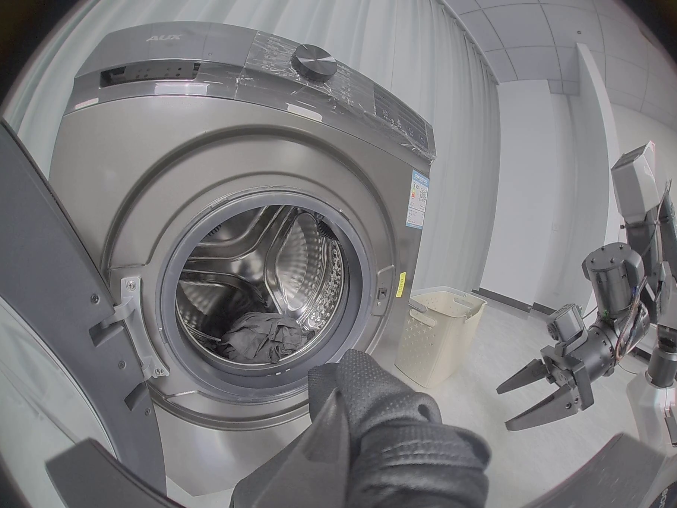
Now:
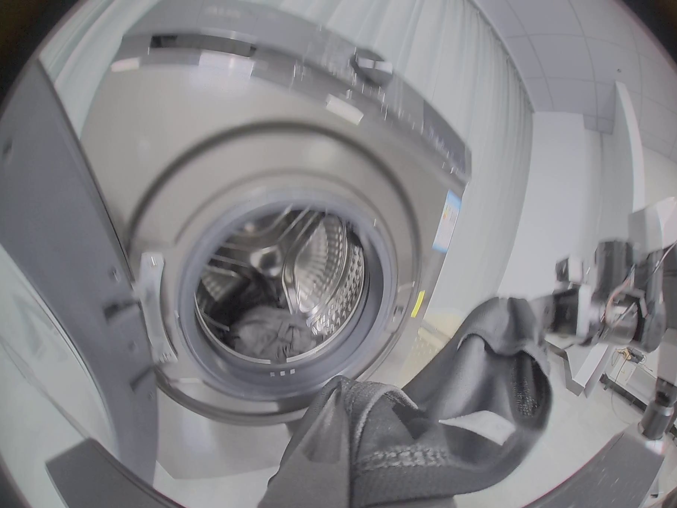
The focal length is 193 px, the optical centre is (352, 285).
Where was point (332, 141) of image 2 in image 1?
[288, 141]
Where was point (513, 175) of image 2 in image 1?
[485, 148]
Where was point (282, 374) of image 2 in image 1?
[278, 374]
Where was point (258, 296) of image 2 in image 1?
[245, 303]
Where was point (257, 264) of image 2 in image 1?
[238, 272]
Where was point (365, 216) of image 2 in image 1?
[330, 207]
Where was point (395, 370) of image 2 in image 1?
[391, 353]
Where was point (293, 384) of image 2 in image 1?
[290, 383]
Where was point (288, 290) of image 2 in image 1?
[274, 292]
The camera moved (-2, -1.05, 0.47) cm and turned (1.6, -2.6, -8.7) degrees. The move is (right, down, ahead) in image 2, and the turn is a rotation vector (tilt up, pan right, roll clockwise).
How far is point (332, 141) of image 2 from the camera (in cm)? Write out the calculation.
Same point in image 1: (288, 141)
Lens distortion: too large to triangulate
Depth by eye ≈ 19.7 cm
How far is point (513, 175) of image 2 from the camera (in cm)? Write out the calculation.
Same point in image 1: (485, 148)
Lens distortion: too large to triangulate
Depth by eye ≈ 136.2 cm
